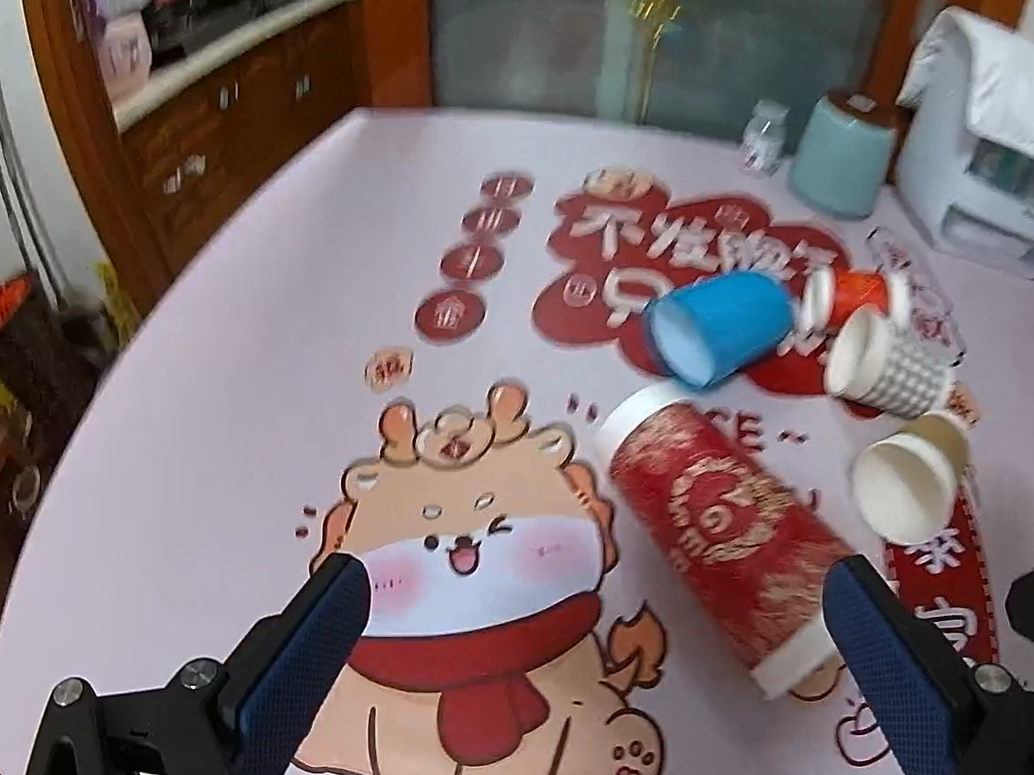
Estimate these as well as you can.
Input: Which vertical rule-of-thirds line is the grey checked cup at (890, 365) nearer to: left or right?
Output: right
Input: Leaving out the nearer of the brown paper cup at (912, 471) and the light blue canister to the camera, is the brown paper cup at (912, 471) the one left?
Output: no
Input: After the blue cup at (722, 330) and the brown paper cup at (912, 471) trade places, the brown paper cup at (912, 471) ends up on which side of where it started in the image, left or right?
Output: left
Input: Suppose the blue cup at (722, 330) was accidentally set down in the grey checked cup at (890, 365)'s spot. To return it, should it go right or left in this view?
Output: left
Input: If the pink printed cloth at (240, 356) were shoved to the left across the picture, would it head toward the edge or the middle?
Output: the edge
